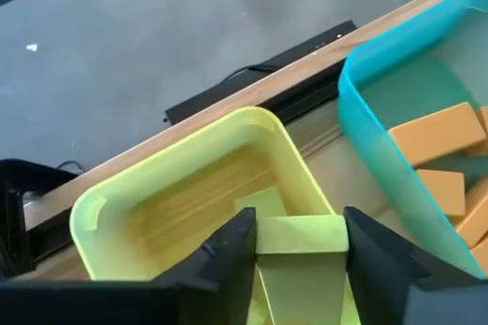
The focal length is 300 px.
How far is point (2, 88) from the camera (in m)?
1.125
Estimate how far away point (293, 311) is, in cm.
11.4
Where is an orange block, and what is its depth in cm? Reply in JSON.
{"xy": [431, 136], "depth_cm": 20.5}
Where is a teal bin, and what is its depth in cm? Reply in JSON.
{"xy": [474, 52], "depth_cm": 23.0}
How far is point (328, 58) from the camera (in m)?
0.238
